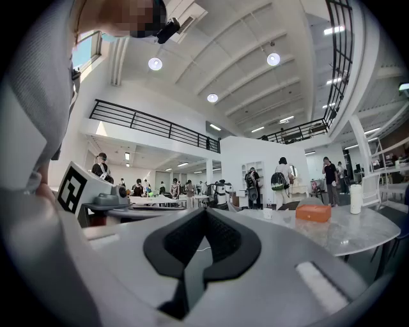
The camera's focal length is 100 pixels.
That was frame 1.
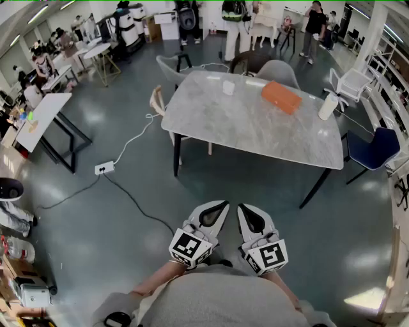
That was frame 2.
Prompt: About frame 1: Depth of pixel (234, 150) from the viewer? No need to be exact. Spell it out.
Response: Four hundred sixty-four centimetres

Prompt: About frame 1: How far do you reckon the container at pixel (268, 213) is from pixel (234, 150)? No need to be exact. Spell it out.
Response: Four hundred nineteen centimetres

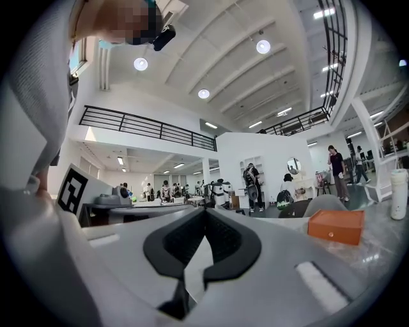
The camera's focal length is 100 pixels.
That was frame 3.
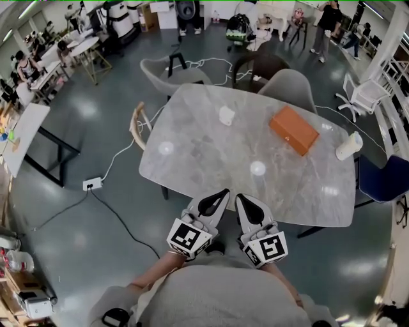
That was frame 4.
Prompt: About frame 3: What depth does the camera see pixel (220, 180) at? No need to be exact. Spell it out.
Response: Four hundred seventeen centimetres

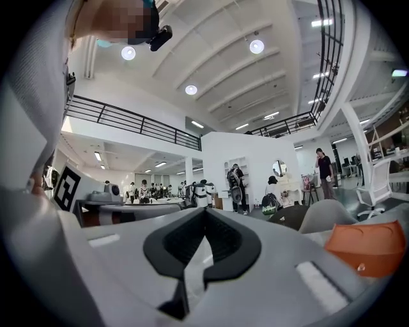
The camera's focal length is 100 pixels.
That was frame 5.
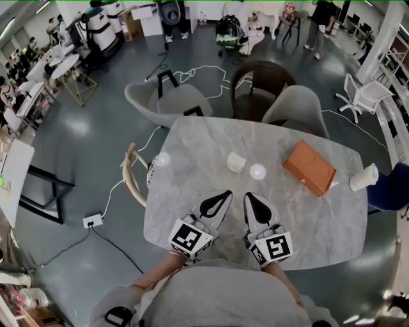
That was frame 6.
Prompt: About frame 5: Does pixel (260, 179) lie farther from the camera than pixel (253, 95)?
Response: No

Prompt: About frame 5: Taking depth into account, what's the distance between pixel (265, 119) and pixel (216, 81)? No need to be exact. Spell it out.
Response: Four hundred sixty-eight centimetres

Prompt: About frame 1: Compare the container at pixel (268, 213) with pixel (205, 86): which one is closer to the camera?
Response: The container at pixel (268, 213)

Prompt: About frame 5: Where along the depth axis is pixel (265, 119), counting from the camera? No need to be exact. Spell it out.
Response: Six hundred forty-one centimetres

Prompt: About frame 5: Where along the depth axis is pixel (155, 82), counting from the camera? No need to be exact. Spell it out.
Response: Three hundred sixty-three centimetres

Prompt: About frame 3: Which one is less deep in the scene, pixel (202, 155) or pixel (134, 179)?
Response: Pixel (202, 155)

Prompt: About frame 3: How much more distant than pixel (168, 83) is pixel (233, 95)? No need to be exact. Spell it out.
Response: One hundred eleven centimetres

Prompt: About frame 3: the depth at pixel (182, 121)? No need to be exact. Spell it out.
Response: Four hundred forty-one centimetres

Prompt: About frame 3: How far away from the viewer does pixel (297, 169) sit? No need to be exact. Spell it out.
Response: Two hundred forty-two centimetres

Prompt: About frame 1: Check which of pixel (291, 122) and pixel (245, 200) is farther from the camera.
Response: Pixel (291, 122)

